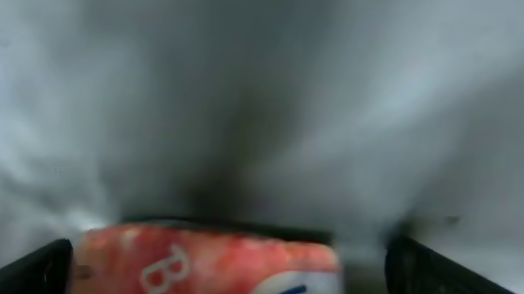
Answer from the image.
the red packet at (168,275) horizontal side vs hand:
left
